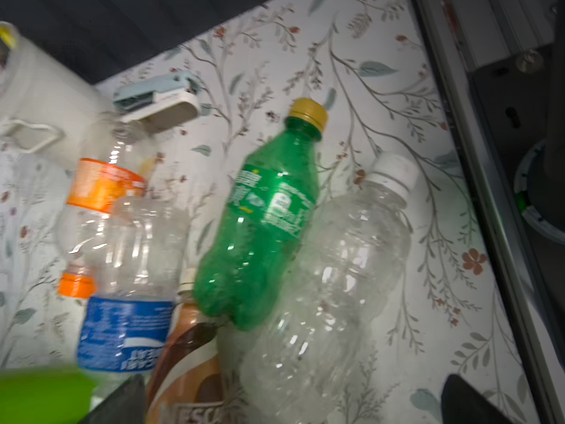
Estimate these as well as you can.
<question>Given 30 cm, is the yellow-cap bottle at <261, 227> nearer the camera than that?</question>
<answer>yes</answer>
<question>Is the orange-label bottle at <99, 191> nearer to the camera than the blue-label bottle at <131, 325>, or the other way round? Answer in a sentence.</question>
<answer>The blue-label bottle is nearer.</answer>
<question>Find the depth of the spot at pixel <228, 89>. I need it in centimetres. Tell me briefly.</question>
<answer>31.7 cm or so.</answer>
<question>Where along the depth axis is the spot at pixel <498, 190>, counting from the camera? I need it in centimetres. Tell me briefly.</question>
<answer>19.9 cm or so.</answer>
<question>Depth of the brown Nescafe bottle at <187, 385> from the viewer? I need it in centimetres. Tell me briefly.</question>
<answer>Close to 19.8 cm.</answer>
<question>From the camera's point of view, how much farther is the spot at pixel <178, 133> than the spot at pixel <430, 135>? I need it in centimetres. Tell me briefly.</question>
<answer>About 9.9 cm.</answer>
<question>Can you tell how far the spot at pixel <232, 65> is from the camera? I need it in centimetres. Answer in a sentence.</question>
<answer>That's 32.3 cm.</answer>
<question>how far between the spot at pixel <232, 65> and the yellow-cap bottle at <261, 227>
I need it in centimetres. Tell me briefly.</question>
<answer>Close to 20.3 cm.</answer>
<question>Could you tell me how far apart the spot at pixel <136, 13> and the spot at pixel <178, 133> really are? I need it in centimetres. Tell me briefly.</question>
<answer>Straight line: 17.7 cm.</answer>
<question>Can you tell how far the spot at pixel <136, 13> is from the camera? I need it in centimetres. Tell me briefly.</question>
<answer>Roughly 38.6 cm from the viewpoint.</answer>
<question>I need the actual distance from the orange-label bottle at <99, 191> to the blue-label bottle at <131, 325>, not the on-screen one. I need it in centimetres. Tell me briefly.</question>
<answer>Just about 11.8 cm.</answer>
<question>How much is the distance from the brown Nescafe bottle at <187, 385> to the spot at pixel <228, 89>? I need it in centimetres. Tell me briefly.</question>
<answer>Roughly 25.5 cm.</answer>
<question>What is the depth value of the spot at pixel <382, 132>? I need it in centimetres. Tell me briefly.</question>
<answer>Around 24.3 cm.</answer>
